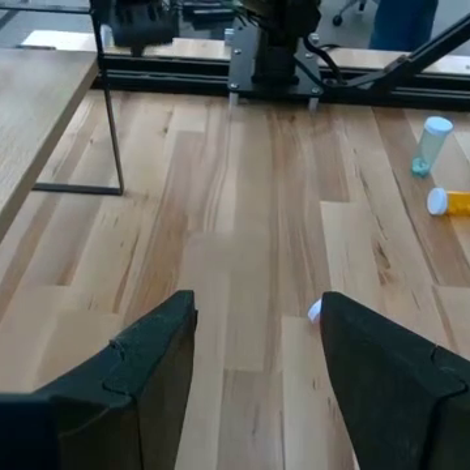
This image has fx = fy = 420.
Measured from the fingertips in the gripper frame, the bottle seen at 438,124 lies 20.5 cm right, 1.8 cm up and 35.2 cm forward.
